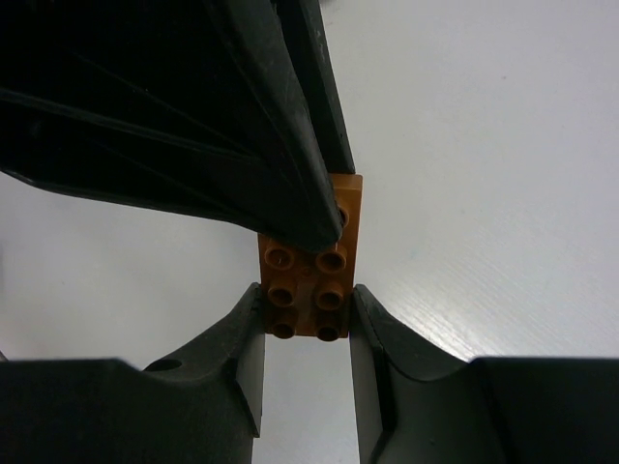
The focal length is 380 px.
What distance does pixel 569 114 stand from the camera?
1.069 feet

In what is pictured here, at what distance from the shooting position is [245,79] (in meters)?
0.07

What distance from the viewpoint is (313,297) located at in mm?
129

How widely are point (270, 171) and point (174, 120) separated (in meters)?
0.02

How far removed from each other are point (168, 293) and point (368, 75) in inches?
11.01

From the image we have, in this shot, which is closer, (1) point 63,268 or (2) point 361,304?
(2) point 361,304

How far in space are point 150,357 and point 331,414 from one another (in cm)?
16.9

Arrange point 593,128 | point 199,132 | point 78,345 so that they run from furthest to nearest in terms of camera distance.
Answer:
point 78,345 > point 593,128 > point 199,132

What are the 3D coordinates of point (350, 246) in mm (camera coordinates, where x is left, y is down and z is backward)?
(-13, 4, -118)

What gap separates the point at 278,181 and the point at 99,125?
0.04 m

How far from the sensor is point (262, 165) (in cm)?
8.7

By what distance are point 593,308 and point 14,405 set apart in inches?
14.32

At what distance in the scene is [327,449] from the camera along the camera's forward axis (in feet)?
1.00

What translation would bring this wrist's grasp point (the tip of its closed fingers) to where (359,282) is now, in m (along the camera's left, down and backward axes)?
(-0.044, 0.018, -0.177)

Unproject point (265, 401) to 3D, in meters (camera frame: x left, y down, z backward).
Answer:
(0.038, 0.141, -0.318)

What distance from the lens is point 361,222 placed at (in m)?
0.34

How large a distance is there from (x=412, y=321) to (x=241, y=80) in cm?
28.0

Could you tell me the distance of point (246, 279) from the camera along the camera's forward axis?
1.119ft

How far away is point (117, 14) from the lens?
6.2 centimetres

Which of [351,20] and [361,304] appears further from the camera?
[351,20]

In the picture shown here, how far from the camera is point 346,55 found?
369 millimetres

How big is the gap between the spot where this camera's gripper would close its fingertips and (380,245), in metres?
0.19

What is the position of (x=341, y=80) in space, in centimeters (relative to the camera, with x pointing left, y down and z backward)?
(-3.1, -14.9, -36.5)

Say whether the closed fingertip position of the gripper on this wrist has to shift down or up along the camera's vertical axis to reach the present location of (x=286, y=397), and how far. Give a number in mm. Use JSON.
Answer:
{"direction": "down", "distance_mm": 114}

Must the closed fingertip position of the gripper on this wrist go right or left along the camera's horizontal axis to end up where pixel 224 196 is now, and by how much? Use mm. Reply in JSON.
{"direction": "left", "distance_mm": 19}

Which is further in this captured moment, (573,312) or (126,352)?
(126,352)

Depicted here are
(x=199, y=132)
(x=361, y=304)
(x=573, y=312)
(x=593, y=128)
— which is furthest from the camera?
(x=593, y=128)
